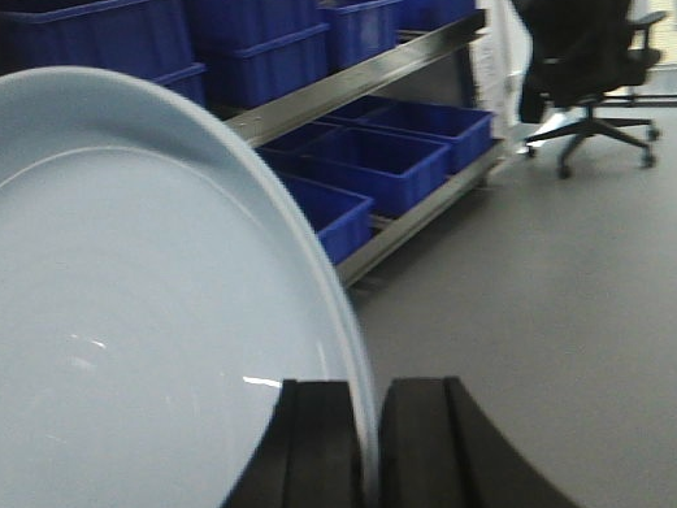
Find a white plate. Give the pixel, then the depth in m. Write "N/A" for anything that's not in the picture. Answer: 108,350, 0.20 m
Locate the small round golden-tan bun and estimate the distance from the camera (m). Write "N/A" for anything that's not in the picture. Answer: N/A
